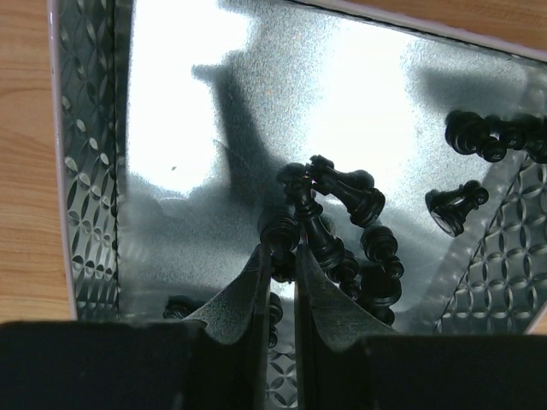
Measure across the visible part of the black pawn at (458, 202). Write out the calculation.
Physical span ≈ 2.5 cm
Edges: (437, 223), (478, 183)
Apparent span = √((478 − 437)² + (223 − 183)²) = 57 px
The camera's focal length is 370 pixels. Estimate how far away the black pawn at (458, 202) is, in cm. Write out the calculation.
Distance from the camera = focal length × physical span / apparent span = 370 × 2.5 / 57 = 16.2 cm
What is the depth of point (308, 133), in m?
0.15
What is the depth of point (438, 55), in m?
0.14
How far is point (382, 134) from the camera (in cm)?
15.0
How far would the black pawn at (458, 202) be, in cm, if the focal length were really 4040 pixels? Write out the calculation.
Distance from the camera = focal length × physical span / apparent span = 4040 × 2.5 / 57 = 177.2 cm
